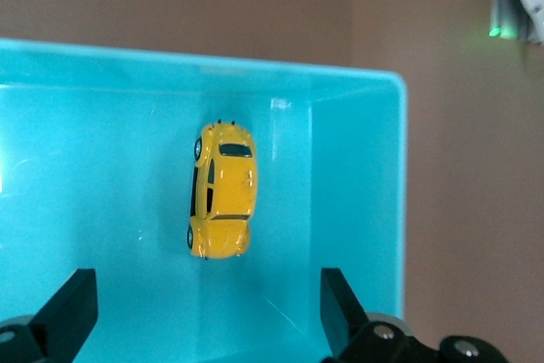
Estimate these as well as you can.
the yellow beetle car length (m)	0.094
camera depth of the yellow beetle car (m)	0.257
